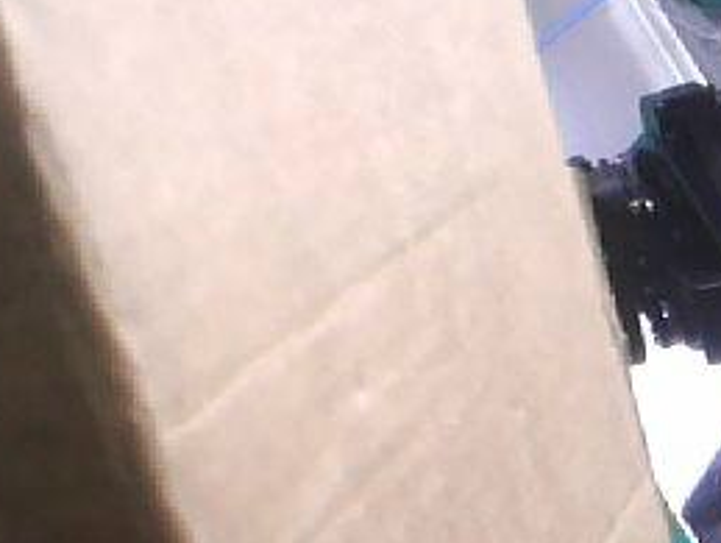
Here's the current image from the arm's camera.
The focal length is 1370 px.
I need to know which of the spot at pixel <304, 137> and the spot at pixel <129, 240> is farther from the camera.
The spot at pixel <304, 137>
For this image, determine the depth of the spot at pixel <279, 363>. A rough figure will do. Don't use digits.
Five inches
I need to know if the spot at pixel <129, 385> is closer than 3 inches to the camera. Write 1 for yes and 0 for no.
0
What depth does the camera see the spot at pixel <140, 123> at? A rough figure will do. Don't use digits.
Five inches
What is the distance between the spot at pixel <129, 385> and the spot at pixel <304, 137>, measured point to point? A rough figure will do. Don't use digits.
Two inches
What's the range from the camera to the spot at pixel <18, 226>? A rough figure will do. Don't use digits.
Four inches
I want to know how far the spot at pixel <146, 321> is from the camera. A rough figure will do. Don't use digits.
Four inches
